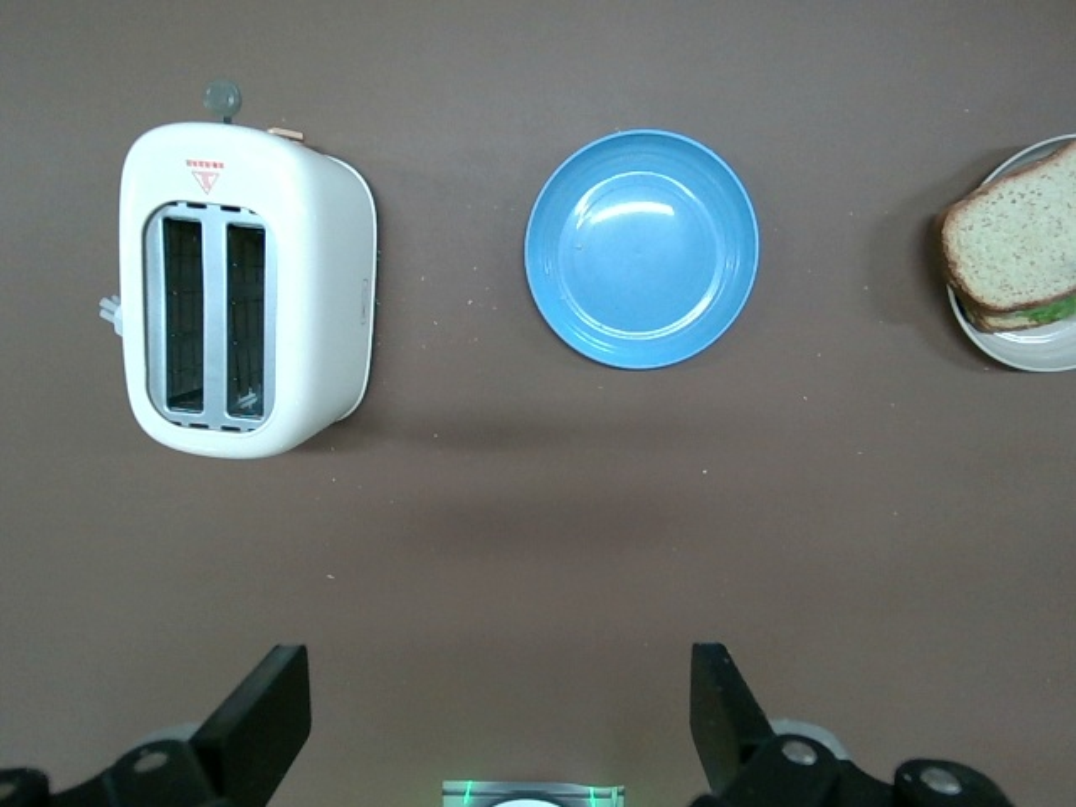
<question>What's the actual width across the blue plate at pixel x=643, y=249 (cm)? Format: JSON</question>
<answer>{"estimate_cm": 19.7}</answer>
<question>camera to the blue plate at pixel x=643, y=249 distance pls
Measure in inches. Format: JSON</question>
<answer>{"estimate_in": 22.3}</answer>
